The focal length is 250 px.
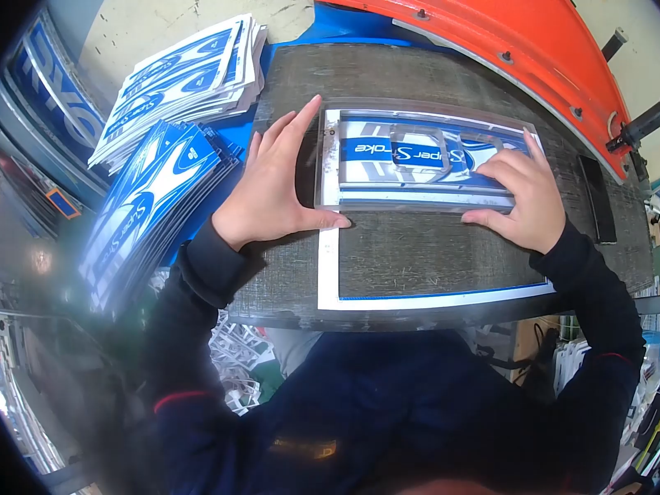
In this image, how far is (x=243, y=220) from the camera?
0.228 metres

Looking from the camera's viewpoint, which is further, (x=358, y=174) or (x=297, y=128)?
(x=358, y=174)

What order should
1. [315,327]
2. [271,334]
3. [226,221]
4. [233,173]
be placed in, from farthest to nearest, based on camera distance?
[271,334] > [233,173] > [315,327] > [226,221]

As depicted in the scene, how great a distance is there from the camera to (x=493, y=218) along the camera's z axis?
0.758 ft

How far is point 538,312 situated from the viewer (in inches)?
9.40

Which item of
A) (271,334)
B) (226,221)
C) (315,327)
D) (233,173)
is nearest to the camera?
(226,221)

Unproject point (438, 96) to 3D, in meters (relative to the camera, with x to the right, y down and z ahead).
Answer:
(0.154, -0.220, 0.297)

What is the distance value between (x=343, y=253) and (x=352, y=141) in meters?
0.129

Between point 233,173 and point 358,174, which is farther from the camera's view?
point 233,173

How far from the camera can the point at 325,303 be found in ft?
0.829

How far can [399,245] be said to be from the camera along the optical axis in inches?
10.38

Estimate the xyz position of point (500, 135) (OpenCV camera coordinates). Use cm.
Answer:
(22.8, -15.4, 26.2)

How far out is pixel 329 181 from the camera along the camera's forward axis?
270mm

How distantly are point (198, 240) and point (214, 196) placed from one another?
0.093 m

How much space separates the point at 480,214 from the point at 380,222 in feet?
0.371

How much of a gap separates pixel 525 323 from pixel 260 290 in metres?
0.694

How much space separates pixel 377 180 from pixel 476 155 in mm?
148

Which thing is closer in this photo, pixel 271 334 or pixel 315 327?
pixel 315 327

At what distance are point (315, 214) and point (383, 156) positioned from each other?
103mm

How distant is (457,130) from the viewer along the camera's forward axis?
0.262 meters

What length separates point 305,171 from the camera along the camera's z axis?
286 millimetres

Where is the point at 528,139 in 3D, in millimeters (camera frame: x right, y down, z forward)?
(229, -128, 207)

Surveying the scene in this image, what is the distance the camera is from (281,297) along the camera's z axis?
26.0cm
